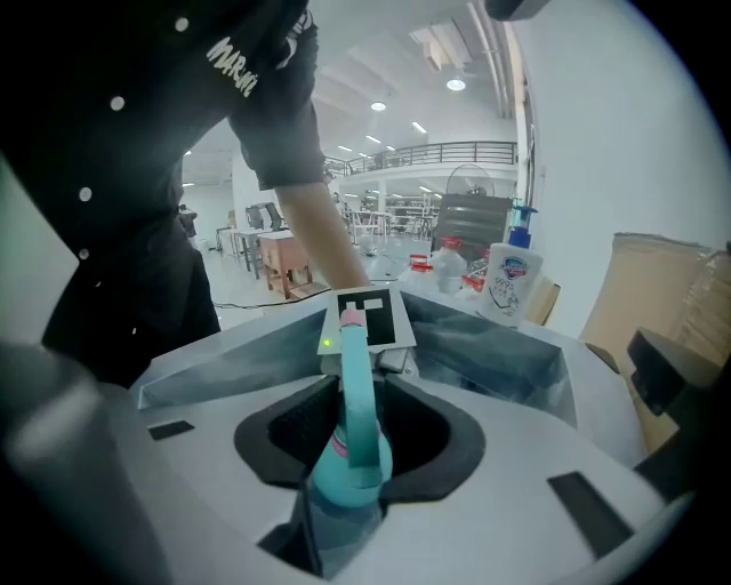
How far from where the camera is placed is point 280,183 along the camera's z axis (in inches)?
8.80

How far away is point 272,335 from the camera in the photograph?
0.689ft

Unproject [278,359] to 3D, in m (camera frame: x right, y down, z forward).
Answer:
(-0.123, 0.101, 0.225)

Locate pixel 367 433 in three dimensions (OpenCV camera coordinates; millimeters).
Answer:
(2, 76, 75)

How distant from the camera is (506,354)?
22.5 centimetres

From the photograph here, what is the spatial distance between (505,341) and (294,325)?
1.068 feet

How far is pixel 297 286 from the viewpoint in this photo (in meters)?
2.080

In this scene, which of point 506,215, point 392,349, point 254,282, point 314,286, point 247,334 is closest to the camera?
point 392,349

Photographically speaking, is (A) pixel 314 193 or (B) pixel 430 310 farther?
(B) pixel 430 310

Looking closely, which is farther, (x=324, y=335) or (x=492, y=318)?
(x=492, y=318)

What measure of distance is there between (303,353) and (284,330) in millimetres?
57

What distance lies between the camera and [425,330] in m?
0.317

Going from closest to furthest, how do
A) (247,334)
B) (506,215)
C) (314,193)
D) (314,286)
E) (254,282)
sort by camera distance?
(247,334), (314,193), (506,215), (314,286), (254,282)

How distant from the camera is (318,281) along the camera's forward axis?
215.1cm

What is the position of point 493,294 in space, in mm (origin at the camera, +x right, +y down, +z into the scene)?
(196, 8, 223)

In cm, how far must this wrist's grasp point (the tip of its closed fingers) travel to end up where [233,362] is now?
17.2

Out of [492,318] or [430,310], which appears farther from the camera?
[430,310]

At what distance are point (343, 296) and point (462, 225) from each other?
50.56 inches

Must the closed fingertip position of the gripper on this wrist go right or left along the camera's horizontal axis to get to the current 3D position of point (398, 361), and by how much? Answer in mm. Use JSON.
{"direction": "right", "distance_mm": 41}

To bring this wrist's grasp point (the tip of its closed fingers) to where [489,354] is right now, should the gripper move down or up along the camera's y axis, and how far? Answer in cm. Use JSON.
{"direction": "down", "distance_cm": 5.9}

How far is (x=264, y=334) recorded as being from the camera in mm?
203

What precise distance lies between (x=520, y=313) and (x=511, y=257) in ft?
0.283

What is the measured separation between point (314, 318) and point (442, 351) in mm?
241

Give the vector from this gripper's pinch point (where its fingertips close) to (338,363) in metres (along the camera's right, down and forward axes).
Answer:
(-0.021, 0.032, 0.079)

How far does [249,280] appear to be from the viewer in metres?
2.640

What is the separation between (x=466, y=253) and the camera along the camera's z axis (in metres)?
1.105

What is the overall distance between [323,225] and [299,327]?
155mm
